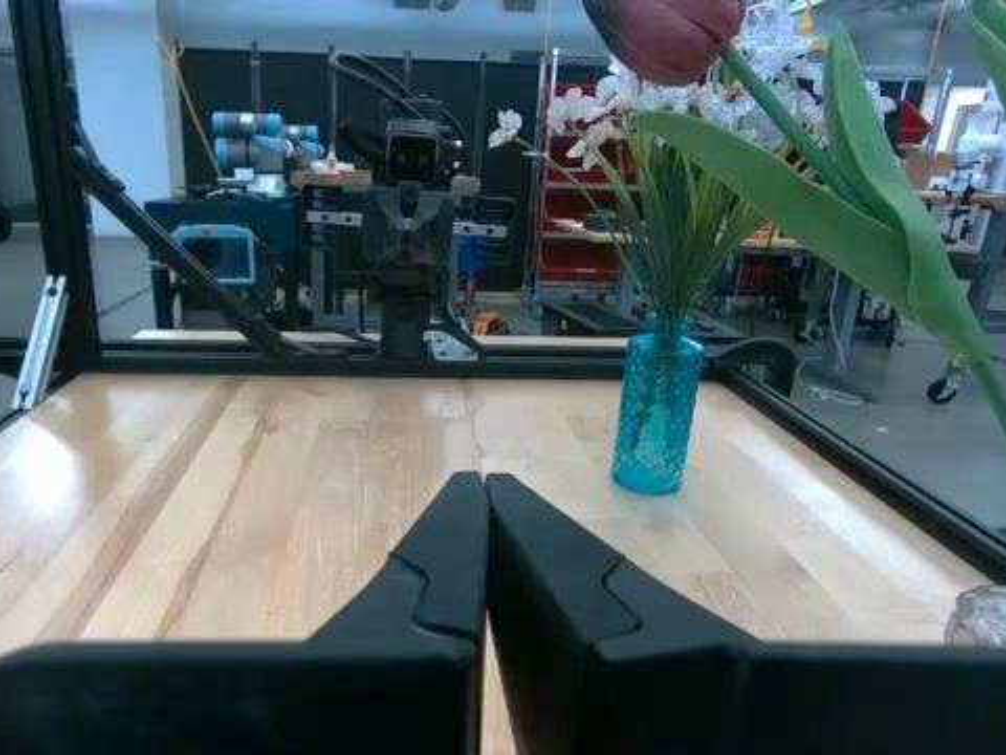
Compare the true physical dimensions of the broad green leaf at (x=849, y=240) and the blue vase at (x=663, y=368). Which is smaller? the broad green leaf
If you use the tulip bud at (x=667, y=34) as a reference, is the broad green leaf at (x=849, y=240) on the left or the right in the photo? right
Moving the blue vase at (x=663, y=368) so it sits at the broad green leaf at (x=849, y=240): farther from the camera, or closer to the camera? closer
